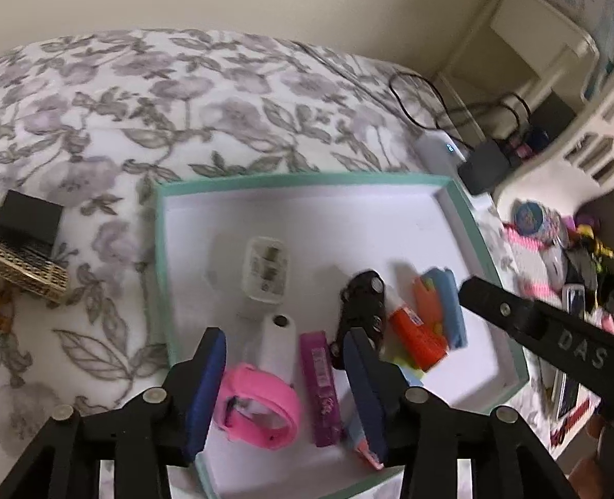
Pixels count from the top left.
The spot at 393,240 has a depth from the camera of 283 mm.
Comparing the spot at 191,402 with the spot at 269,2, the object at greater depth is the spot at 269,2.
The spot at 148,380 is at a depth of 171 mm.
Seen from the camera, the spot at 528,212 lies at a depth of 386 mm.
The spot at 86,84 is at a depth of 255 mm.
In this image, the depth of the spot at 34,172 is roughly 197 mm.
